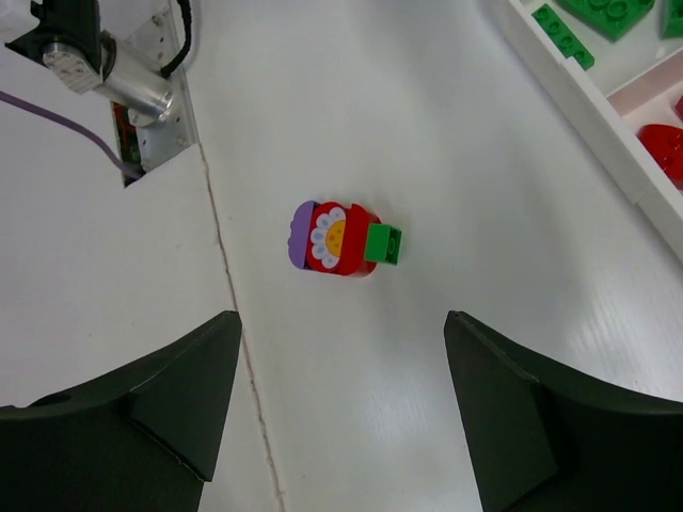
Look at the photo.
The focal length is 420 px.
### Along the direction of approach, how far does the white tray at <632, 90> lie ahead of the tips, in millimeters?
173 millimeters.

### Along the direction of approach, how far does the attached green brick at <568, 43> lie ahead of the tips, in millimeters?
250 millimeters.

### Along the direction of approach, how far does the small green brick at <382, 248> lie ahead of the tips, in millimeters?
154 millimeters.

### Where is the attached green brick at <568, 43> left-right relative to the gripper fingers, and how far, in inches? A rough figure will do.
Right by 7 inches.

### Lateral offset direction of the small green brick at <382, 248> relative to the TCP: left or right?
Right.

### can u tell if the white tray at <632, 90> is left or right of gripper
Right.

